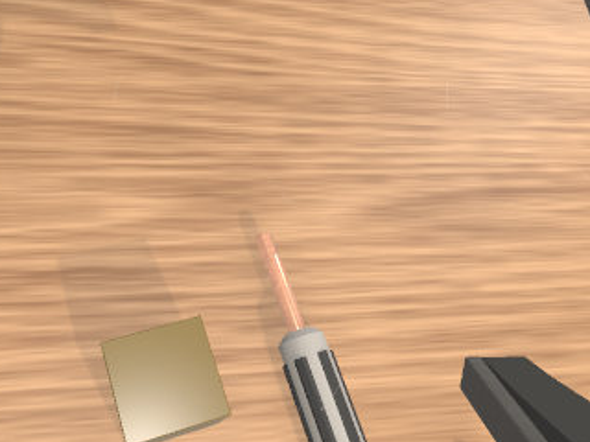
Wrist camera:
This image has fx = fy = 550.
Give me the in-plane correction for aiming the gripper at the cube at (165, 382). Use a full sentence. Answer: Aligning the claw with the cube at (165, 382) in the gripper's frame takes 0.3 inches left and 1.9 inches down.
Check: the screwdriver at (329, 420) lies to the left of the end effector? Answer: Nope
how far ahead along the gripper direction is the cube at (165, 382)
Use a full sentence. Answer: To be level with the cube at (165, 382), the gripper must still advance 2.6 inches.
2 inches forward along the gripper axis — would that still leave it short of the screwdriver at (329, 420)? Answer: Yep
